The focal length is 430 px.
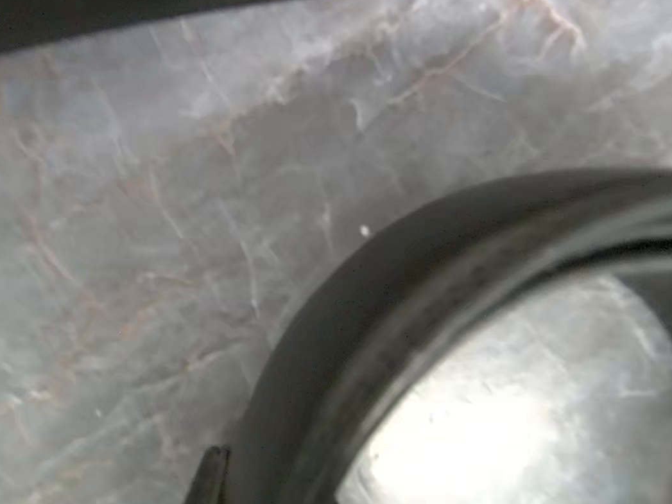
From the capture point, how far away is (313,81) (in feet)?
0.296

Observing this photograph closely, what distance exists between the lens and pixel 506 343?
0.107 m

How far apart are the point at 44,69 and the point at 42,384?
2.54 inches

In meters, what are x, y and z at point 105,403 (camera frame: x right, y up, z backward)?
(-0.052, -0.032, -0.091)

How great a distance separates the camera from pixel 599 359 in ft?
0.364

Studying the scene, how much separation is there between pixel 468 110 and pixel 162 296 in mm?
77

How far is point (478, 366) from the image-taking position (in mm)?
106

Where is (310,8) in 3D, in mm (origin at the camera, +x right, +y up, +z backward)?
(-6, 48, -88)

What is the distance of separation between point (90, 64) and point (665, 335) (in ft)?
0.454

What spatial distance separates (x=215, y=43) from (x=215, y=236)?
0.038 m

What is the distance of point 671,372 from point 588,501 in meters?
0.033

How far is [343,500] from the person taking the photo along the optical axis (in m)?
0.104

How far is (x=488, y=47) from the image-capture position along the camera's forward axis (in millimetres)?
96

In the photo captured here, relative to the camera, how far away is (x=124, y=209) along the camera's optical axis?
8.6 centimetres

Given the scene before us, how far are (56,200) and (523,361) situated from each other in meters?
0.108

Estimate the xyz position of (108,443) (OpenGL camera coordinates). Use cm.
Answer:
(-5.1, -4.0, -9.3)

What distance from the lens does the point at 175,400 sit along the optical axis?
0.094 metres

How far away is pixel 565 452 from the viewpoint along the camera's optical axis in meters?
0.113
